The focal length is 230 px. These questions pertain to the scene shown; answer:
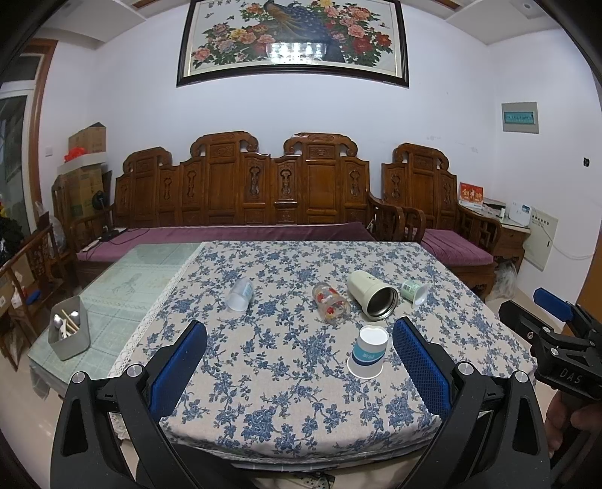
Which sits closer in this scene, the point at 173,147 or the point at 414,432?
the point at 414,432

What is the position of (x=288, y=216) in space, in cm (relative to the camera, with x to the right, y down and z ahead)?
(-9.0, -27.1, 159.6)

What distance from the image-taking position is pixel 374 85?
4.361ft

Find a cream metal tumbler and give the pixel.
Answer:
(373, 294)

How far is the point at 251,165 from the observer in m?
1.524

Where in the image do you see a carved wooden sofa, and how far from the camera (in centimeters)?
(263, 196), 156.7 centimeters

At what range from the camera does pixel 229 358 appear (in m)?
0.412

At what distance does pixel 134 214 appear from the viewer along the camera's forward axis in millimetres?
1550

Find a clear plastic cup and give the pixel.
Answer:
(240, 294)

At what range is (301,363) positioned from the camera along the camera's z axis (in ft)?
1.341

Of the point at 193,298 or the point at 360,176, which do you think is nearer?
the point at 193,298

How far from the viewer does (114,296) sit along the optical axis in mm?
557

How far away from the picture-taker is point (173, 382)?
7.2 centimetres

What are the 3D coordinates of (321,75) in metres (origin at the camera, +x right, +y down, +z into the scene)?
(0.153, -1.317, 1.309)

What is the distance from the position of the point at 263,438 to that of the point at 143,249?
981 millimetres

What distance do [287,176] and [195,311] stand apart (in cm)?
124.2

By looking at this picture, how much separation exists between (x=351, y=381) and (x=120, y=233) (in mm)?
1871

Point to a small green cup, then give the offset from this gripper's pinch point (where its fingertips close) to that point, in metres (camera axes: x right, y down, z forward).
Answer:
[415,292], offset (0.300, 0.061, 0.421)

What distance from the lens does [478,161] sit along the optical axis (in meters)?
1.491

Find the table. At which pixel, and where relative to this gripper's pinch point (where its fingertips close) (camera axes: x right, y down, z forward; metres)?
(286, 406), offset (-0.023, 0.212, 0.189)

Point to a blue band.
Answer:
[367, 356]

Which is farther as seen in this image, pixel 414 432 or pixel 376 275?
pixel 376 275

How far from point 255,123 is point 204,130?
399mm
